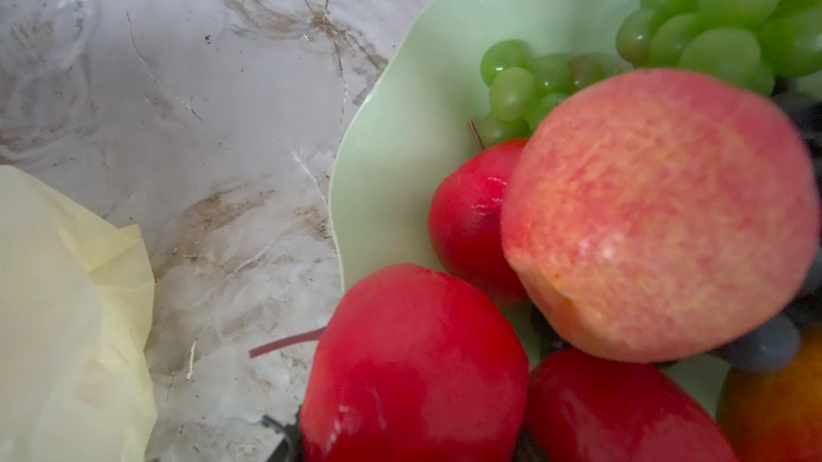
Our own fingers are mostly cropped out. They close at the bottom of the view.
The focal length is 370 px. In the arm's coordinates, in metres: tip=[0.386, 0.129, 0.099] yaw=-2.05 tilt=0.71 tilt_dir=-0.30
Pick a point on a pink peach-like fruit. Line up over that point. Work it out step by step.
Pink peach-like fruit: pixel (657, 215)
Going straight down, the gripper lands at: (410, 443)
Offset right in the picture ≈ 0.049 m
Offset up in the picture ≈ 0.046 m
Picture right, in the arm's axes = (cos(yaw), sin(yaw)) = (cos(-2.05), sin(-2.05)) = (-0.461, -0.887)
Picture up, in the arm's axes = (-sin(yaw), cos(yaw)) = (0.887, -0.461)
Move = offset right · picture right + offset up · picture up = 0.049 · (-0.461, -0.887) + 0.046 · (0.887, -0.461) = (0.018, -0.065) m
New position = tip + move = (0.386, 0.129) + (0.018, -0.065) = (0.404, 0.064) m
Distance to move = √(0.018² + (-0.065)²) = 0.067 m
Lined up before moving (within 0.02 m)? 0.067 ≥ 0.02, so no
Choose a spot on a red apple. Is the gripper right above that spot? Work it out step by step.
Red apple: pixel (409, 401)
Going straight down, the gripper lands at: (410, 443)
Offset right in the picture ≈ 0.003 m
Offset up in the picture ≈ 0.014 m
Picture right, in the arm's axes = (cos(yaw), sin(yaw)) = (cos(-2.05), sin(-2.05)) = (-0.461, -0.887)
Picture up, in the arm's axes = (-sin(yaw), cos(yaw)) = (0.887, -0.461)
Move = offset right · picture right + offset up · picture up = 0.003 · (-0.461, -0.887) + 0.014 · (0.887, -0.461) = (0.011, -0.009) m
New position = tip + move = (0.386, 0.129) + (0.011, -0.009) = (0.397, 0.120) m
Distance to move = √(0.011² + (-0.009)²) = 0.014 m
Lined up (within 0.02 m)? 0.014 < 0.02, so yes
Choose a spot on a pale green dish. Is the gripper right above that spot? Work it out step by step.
Pale green dish: pixel (403, 96)
Going straight down, the gripper lands at: (410, 443)
Offset right in the picture ≈ -0.006 m
Offset up in the picture ≈ 0.107 m
Picture right, in the arm's axes = (cos(yaw), sin(yaw)) = (cos(-2.05), sin(-2.05)) = (-0.461, -0.887)
Picture up, in the arm's axes = (-sin(yaw), cos(yaw)) = (0.887, -0.461)
Move = offset right · picture right + offset up · picture up = -0.006 · (-0.461, -0.887) + 0.107 · (0.887, -0.461) = (0.098, -0.044) m
New position = tip + move = (0.386, 0.129) + (0.098, -0.044) = (0.484, 0.085) m
Distance to move = √(0.098² + (-0.044)²) = 0.107 m
Lined up (within 0.02 m)? 0.107 ≥ 0.02, so no
